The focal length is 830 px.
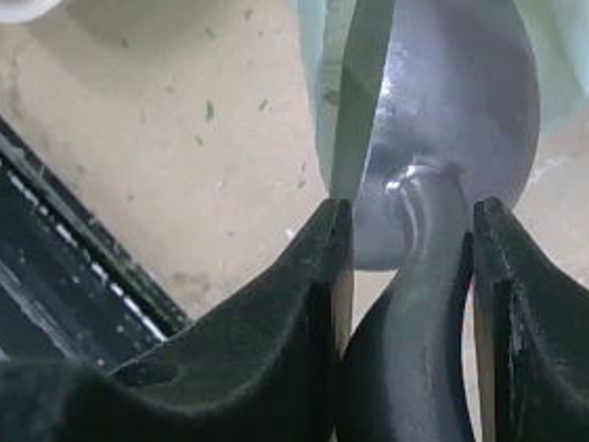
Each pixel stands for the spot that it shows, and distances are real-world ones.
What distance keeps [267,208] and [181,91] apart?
9.3cm

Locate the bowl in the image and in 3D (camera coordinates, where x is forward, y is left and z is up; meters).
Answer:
[449,84], at (0.163, -0.031, 0.027)

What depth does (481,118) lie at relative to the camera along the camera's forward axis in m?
0.165

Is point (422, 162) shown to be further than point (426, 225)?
Yes

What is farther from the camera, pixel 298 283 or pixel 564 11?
pixel 564 11

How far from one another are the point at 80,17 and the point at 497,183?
0.444m

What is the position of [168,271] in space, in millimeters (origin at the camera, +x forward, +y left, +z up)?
(558, 79, -31)

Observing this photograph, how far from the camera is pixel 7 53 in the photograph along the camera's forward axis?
0.595 m

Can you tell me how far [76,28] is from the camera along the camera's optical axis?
1.832ft

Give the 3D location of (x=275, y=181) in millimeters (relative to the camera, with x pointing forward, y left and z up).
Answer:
(504, 10, 25)

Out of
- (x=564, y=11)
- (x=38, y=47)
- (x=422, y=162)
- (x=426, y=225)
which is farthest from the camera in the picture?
(x=38, y=47)

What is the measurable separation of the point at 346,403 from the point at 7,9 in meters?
0.419

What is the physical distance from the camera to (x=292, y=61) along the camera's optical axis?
1.575 feet

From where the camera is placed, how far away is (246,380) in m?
0.074

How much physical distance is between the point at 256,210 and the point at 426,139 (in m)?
0.356

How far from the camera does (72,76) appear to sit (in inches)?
22.38

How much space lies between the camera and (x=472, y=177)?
16.5 centimetres

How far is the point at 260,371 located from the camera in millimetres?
75
